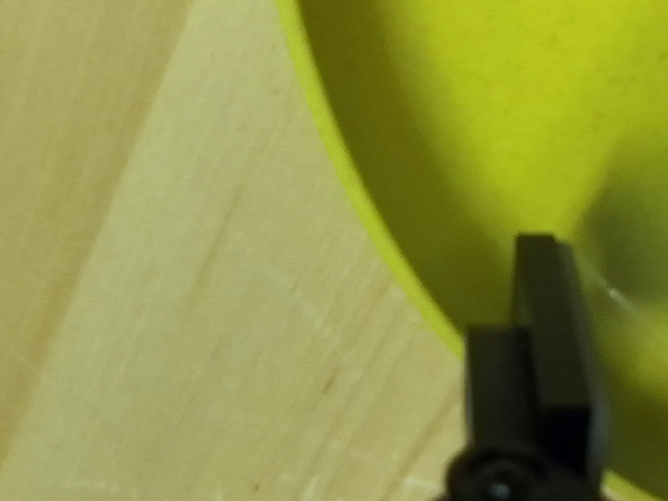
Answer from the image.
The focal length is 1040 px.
What's the camera depth reading for the point at (430, 126)? -> Approx. 157 millimetres
What's the camera depth reading for the point at (590, 13)? -> Approx. 151 millimetres
What's the camera depth reading for the point at (343, 429)? -> Approx. 198 millimetres
